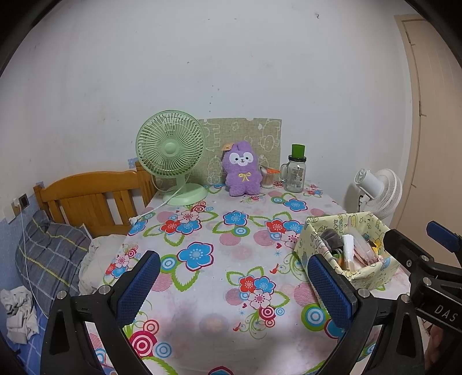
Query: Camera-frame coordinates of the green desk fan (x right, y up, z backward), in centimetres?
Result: (-17.8, 17.4, -46.8)
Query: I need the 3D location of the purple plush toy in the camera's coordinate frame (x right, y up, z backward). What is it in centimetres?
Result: (4.2, 8.7, -64.4)
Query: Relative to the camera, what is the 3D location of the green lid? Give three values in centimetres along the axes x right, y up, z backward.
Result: (24.2, 19.8, -61.6)
